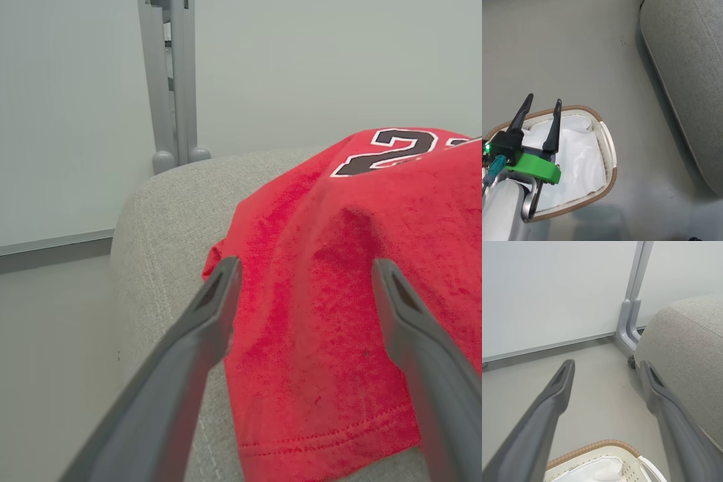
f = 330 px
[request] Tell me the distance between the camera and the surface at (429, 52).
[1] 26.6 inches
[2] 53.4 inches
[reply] 1
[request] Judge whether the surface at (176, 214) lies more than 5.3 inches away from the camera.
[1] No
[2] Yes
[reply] 2
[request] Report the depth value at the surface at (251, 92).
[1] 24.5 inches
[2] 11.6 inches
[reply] 1
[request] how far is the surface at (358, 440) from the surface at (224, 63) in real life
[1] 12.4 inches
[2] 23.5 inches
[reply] 2
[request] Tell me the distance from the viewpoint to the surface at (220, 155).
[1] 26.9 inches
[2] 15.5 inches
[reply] 1
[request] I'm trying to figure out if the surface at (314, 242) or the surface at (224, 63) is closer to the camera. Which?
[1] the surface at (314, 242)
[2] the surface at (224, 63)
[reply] 1
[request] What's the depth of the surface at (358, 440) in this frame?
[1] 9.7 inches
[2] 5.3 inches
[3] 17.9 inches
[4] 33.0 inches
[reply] 2
